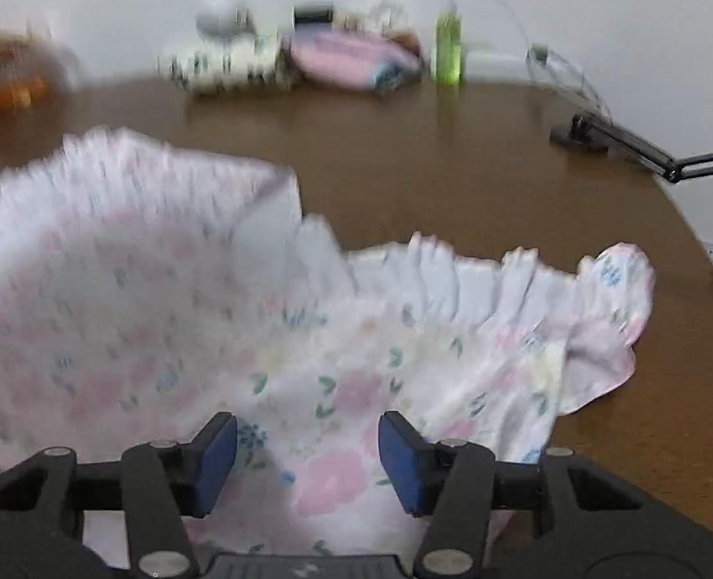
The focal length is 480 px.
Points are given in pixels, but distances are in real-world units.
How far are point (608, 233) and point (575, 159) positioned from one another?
5.19 inches

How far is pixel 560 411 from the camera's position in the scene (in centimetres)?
16.1

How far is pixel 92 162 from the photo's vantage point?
38.1 centimetres

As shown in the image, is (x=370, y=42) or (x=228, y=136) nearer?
(x=228, y=136)

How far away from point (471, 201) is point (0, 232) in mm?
356

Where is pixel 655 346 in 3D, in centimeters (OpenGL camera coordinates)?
(15.2, -2.7, -21.0)

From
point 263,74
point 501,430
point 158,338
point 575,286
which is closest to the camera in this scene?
point 501,430

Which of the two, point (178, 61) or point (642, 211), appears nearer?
point (642, 211)

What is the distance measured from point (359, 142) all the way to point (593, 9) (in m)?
0.492

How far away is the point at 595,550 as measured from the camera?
0.056 m

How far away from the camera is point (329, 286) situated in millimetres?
217

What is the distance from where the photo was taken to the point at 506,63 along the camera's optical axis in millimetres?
591

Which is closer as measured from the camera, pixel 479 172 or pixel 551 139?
pixel 479 172

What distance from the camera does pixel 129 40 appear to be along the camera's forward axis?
75.7cm

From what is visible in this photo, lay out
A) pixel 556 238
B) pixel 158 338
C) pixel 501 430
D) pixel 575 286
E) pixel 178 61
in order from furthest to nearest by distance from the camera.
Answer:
pixel 178 61 > pixel 556 238 > pixel 158 338 > pixel 575 286 > pixel 501 430

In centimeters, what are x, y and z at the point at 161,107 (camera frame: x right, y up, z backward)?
(-25.1, 24.3, -56.8)

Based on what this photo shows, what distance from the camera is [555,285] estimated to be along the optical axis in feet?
0.621

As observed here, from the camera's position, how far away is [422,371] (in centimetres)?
17.8

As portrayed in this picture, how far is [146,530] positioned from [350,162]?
351mm

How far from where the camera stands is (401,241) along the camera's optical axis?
282 millimetres

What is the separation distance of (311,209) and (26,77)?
0.838 m

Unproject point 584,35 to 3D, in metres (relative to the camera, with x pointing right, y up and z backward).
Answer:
(0.355, 0.386, -0.604)

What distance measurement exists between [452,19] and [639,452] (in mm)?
561
